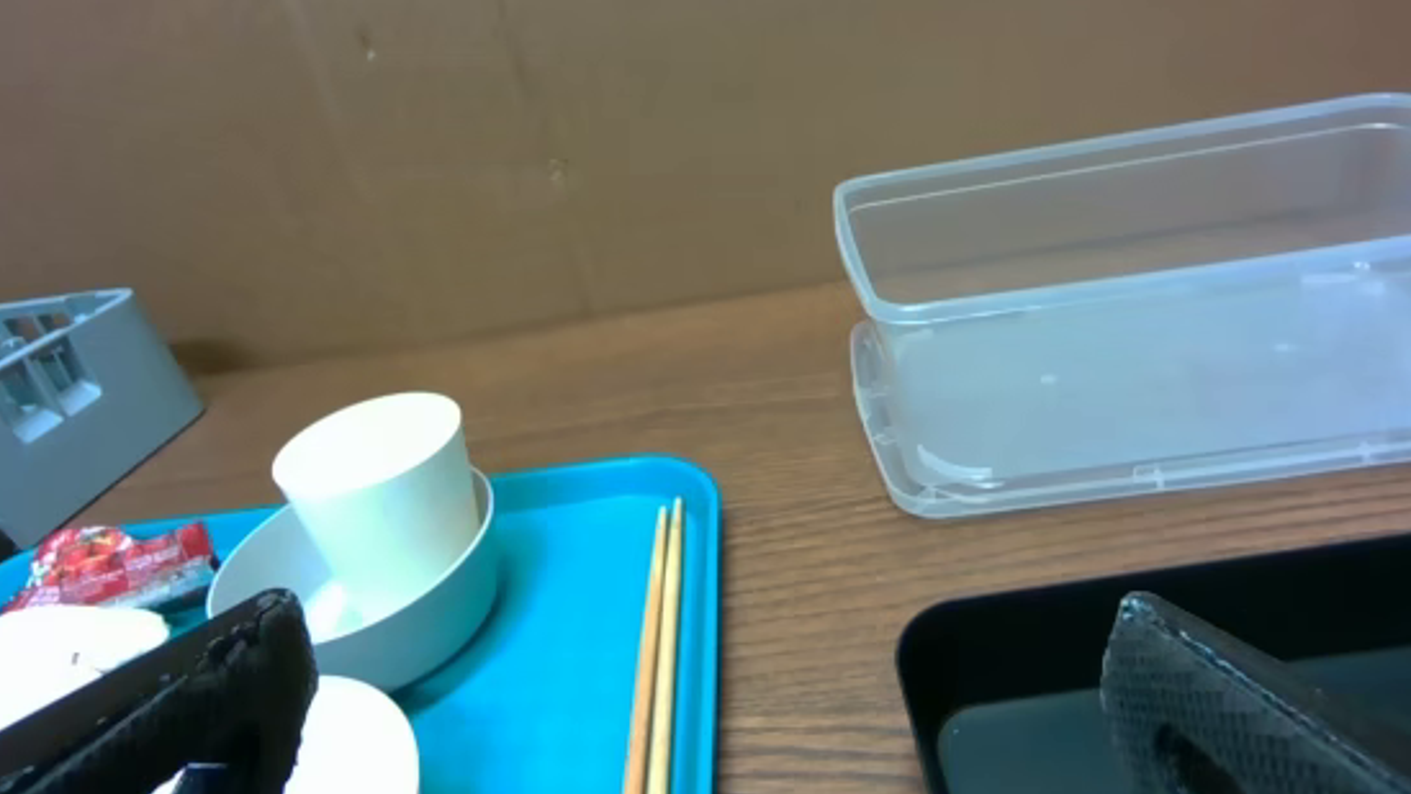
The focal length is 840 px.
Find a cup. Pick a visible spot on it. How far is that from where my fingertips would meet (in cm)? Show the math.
Where the fingertips would meet: at (702, 637), depth ≈ 9.5 cm
Cup: at (371, 471), depth ≈ 34.1 cm
Ahead = object depth − fingertip depth = 34.1 − 9.5 = 24.6 cm
Right of the fingertips ≈ -13.7 cm
Down from the fingertips ≈ 2.3 cm
Distance = √(ahead² + right² + down²) = √(24.6² + (-13.7)² + 2.3²) = 28.3 cm
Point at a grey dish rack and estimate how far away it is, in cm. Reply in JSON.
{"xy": [39, 389], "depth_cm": 51.6}
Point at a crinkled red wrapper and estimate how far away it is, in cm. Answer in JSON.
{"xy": [98, 566], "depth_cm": 40.8}
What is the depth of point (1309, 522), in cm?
32.9
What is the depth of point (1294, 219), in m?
0.479
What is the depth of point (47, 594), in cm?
41.5
